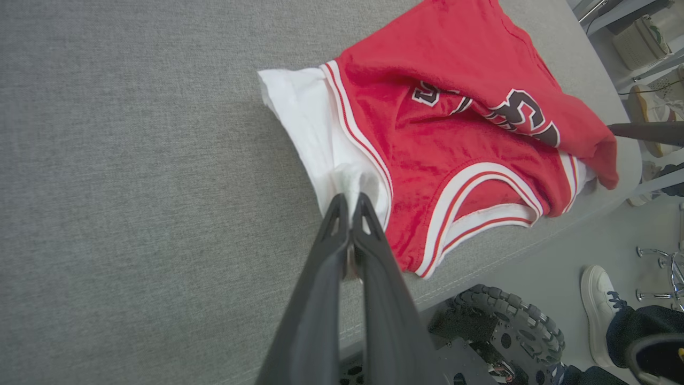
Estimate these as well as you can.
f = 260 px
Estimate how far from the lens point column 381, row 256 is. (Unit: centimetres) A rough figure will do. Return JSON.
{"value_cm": 7}
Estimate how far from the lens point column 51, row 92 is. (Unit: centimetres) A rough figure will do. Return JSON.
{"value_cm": 13}
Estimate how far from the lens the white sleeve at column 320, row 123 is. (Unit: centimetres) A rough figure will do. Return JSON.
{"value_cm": 15}
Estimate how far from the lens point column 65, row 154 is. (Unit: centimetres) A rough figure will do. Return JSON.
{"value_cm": 13}
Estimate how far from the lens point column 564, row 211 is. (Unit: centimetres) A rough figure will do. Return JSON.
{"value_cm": 29}
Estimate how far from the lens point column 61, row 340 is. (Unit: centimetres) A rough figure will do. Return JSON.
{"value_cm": 12}
